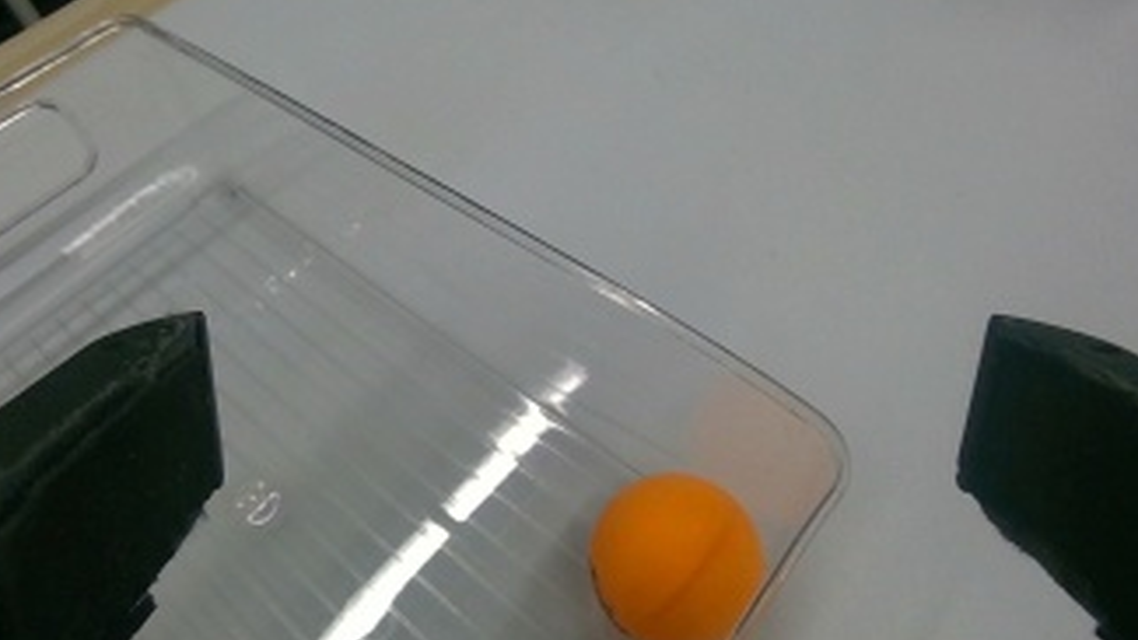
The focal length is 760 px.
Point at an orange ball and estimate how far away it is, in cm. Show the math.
Pixel: (677, 561)
Edges: (627, 631), (722, 488)
Size in pixels = sqrt((722 - 627)^2 + (631 - 488)^2) = 172 px
True size ≈ 3.8 cm
Depth = focal length * true size / size in pixels = 760 * 3.8 / 172 = 16.8 cm
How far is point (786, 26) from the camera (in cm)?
33.5
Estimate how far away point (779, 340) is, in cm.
24.4
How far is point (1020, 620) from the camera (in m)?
0.191
